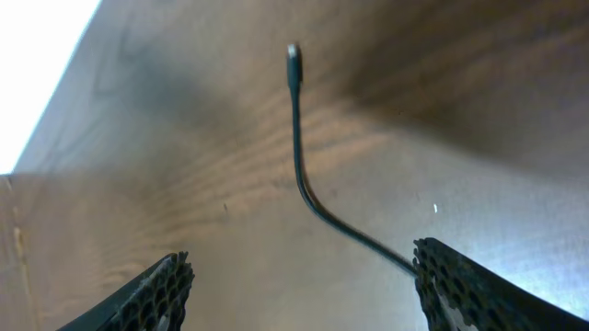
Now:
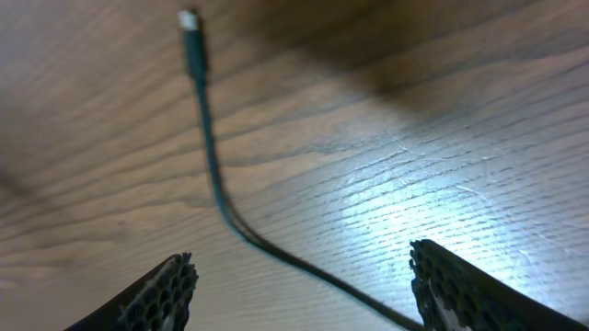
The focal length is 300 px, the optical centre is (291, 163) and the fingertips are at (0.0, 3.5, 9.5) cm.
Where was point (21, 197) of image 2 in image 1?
[162, 190]
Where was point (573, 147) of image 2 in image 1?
out of view
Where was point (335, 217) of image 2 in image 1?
[385, 195]
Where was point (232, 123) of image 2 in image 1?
[314, 118]
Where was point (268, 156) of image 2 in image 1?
[337, 141]
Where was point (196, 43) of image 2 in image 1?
[295, 64]
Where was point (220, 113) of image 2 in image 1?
[306, 111]
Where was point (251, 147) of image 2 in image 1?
[326, 134]
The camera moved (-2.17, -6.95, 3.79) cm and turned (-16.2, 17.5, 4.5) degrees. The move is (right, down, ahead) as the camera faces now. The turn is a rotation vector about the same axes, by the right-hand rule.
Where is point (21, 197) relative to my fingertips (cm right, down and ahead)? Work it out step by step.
Match in image 1: (162, 190)
Lens distortion: small
Corrected for the turn = (162, 190) rotated by (16.2, -17.5, -4.5) degrees = (29, 117)
Disparity in y = 117 - 197 = -80 px
Pixels from centre = 117 - 163 = -46 px
Depth = (focal length * move down - pixels from centre * move ahead) / disparity = (300 * (-6.95) - (-46) * 3.79) / (-80) = (-2085 - (-174.34)) / (-80) = -1910.66 / (-80) = 23.9 cm
Right of the camera ~ -21.8 cm
Down from the camera ~ 2.7 cm
From the fingertips = (right, down, depth) - fingertips = (-21.8, 2.7, 23.9) - (0.0, 3.5, 9.5) = (-21.8, -0.8, 14.4) cm
Would the fingertips close on that exact spot? no
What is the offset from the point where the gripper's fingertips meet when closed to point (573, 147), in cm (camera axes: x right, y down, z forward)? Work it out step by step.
Match in image 1: out of view, so can't triangulate
Depth by eye ~ 11.5 cm
Right of the camera ~ 11.0 cm
Down from the camera ~ -0.6 cm
From the fingertips = (right, down, depth) - fingertips = (11.0, -0.6, 11.5) - (0.0, 3.5, 9.5) = (11.0, -4.1, 2.0) cm
Would the fingertips close on that exact spot? no
